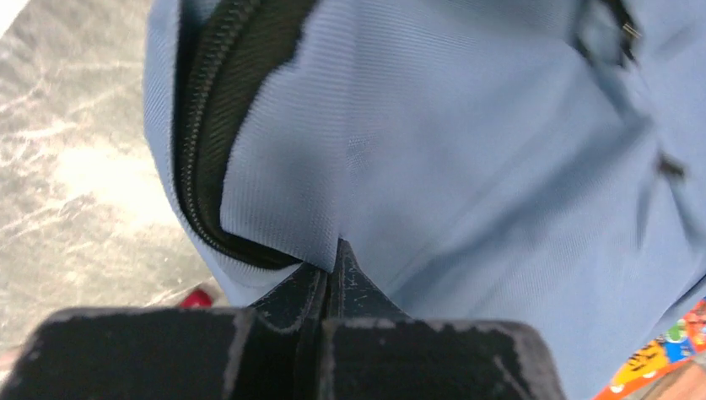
Is point <686, 375> more than 100cm from where the picture was taken? Return JSON.
Answer: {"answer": false}
Could you work out the distance between point <498, 100> and point <540, 67>, in centimetres? Return JSON.
Answer: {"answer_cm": 4.4}
quick q: point <498, 100> farther from cam than point <177, 278>? Return JSON.
Answer: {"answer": false}
So how far away from us is point <446, 240> in this picture, in centimetres? Return JSON.
Answer: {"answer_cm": 23.9}
What's the camera's distance to point <132, 174>, in centimetres? Return JSON.
Answer: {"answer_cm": 27.0}
Work out how far point <14, 190> is from the camera's viewpoint. Give it in centimetres. Return JSON.
Answer: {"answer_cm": 25.4}
